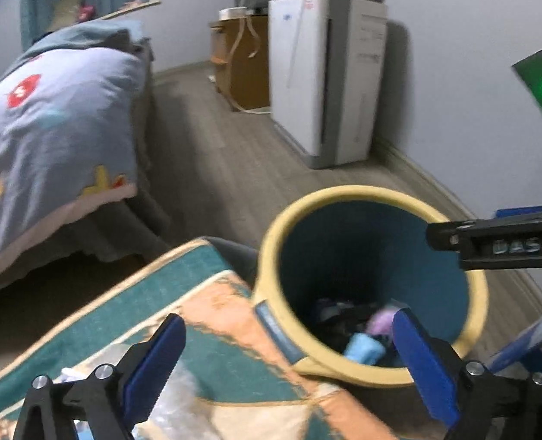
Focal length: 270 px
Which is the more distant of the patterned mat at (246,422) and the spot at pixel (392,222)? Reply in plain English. The spot at pixel (392,222) is farther.
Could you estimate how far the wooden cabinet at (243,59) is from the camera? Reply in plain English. I'd estimate 42.7 inches.
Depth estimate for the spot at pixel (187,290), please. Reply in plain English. It's 10.8 inches away.
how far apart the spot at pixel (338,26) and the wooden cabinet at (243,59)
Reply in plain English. Best guess: 26.1 inches.
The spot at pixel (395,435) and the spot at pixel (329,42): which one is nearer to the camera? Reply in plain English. The spot at pixel (395,435), by the look of it.
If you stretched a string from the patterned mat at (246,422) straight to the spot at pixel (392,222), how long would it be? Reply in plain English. Somewhere around 12.4 inches.
